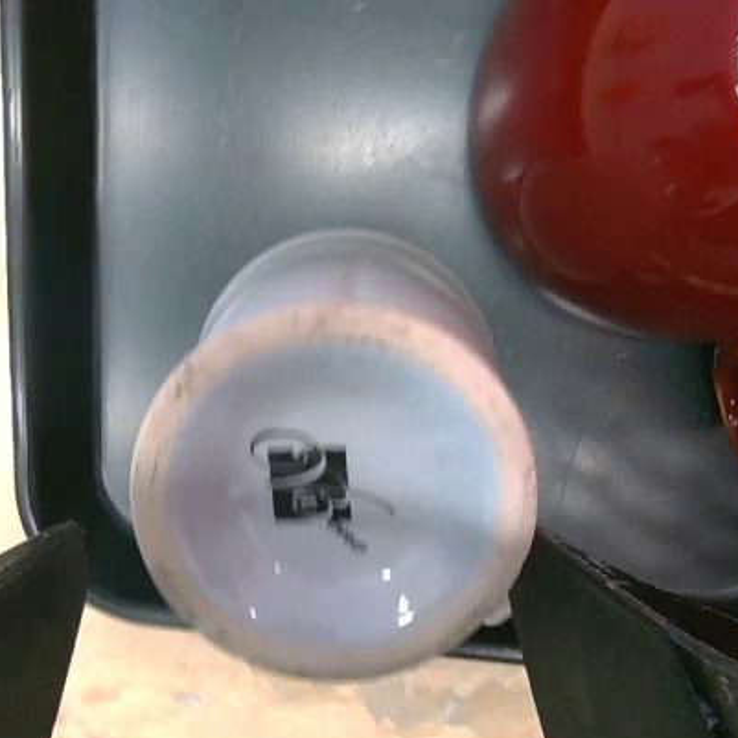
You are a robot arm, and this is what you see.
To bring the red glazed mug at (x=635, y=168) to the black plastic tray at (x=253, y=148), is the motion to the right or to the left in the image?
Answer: left
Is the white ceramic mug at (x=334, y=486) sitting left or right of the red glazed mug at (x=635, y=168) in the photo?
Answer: left
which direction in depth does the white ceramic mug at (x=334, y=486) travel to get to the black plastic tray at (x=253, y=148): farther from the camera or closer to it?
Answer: farther
